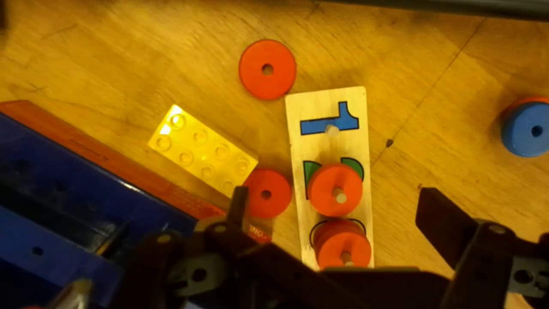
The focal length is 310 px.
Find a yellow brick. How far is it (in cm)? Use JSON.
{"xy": [201, 147], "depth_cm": 19.4}
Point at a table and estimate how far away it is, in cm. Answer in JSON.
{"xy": [450, 86], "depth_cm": 21.5}
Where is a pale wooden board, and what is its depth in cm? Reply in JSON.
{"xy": [309, 103], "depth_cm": 19.9}
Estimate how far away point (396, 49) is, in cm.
20.7
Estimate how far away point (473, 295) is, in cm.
7.5
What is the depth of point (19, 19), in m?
0.191
